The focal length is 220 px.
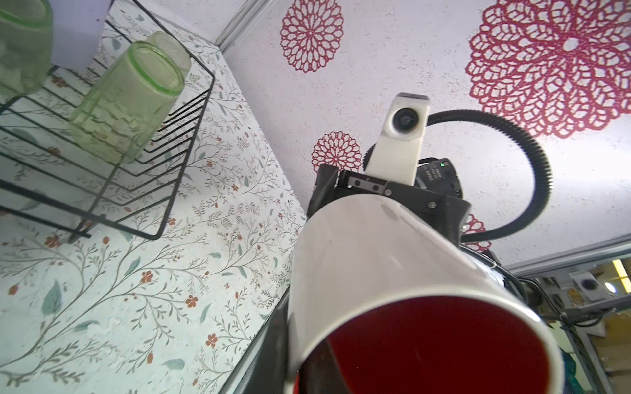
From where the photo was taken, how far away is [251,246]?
0.487m

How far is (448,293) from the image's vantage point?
6.4 cm

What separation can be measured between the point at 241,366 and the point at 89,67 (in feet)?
1.703

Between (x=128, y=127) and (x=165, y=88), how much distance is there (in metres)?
0.069

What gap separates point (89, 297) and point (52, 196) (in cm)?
12.0

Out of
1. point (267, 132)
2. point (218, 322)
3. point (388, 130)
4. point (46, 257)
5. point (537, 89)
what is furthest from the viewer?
point (267, 132)

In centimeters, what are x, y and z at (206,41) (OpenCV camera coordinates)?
(-28.5, -45.6, 69.8)

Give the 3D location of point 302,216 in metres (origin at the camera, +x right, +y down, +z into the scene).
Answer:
(0.018, 0.067, 0.732)

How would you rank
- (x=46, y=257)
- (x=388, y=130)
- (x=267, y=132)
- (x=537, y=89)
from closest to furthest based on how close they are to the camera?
1. (x=388, y=130)
2. (x=46, y=257)
3. (x=537, y=89)
4. (x=267, y=132)

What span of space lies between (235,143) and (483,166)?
26.45 inches

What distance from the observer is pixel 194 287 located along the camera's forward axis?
1.147ft

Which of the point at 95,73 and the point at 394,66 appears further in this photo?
the point at 394,66

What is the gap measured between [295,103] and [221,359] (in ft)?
2.243

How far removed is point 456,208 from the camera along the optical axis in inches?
7.29

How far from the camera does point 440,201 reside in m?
0.198

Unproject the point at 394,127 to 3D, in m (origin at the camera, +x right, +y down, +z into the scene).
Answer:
(0.091, -0.059, 0.206)

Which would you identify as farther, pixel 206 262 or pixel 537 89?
pixel 537 89

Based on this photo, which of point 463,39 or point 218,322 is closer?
point 218,322

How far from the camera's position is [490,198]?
1.969ft

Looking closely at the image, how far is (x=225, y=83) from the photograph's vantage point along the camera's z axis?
2.245 feet

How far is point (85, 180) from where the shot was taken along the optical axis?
0.292 m

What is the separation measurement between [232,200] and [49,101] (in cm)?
30.5

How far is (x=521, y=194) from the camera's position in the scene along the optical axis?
1.881 feet
